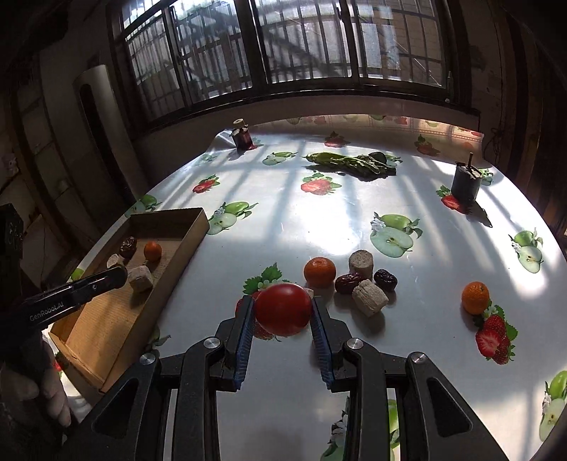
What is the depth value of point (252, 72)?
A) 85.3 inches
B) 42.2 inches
B
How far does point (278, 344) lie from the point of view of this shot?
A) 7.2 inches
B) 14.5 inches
A
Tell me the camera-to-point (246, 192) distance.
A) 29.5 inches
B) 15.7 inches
B
